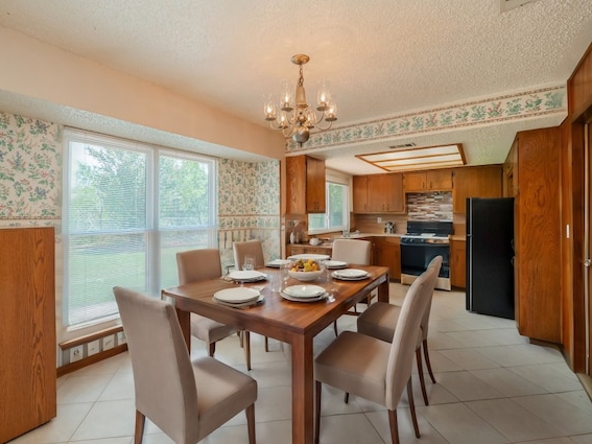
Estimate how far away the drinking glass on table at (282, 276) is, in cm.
205.3
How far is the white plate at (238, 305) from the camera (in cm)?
163.4
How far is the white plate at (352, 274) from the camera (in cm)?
223.0
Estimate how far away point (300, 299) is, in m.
1.698
